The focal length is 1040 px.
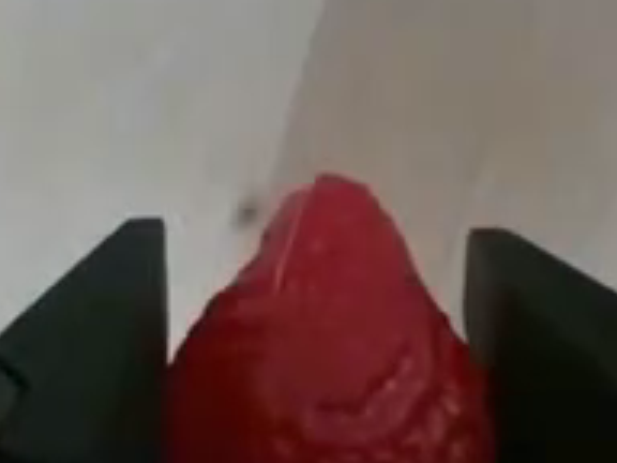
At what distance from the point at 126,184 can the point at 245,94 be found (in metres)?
0.022

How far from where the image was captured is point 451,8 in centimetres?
14.3

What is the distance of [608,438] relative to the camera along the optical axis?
0.254 ft

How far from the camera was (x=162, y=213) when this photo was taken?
0.501 ft

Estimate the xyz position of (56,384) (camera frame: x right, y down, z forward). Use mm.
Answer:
(-17, 10, 72)

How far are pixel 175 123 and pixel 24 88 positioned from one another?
22 millimetres

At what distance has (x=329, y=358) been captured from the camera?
97 mm

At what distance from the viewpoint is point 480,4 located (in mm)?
143

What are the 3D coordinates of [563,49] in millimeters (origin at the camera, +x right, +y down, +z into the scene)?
(35, -26, 145)

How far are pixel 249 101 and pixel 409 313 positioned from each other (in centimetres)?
5.7

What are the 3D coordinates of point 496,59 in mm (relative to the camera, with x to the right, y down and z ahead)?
(26, -24, 145)

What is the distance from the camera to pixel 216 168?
0.151 m

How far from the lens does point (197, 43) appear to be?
144 mm

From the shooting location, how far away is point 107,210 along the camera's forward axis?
0.153 metres

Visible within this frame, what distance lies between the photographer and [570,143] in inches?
5.89

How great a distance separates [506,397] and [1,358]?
0.045 metres

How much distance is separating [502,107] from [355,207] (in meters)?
0.050
